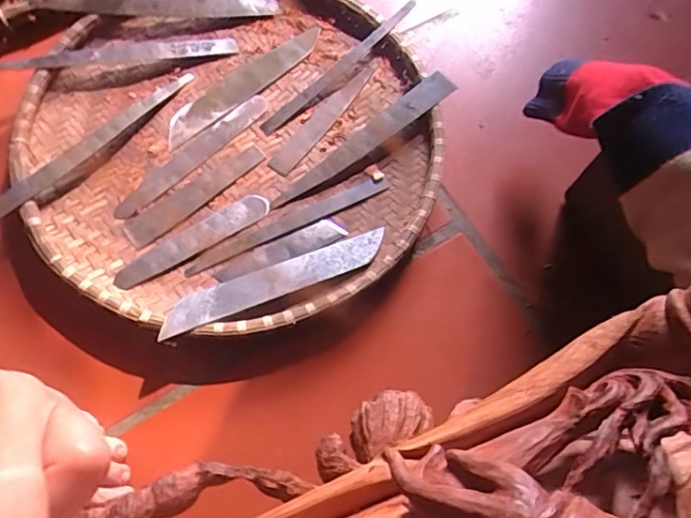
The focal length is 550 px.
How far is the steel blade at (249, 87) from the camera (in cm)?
49.5
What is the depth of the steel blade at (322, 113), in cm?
48.8
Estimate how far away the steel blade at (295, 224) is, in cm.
45.4
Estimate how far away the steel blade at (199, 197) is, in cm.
46.0
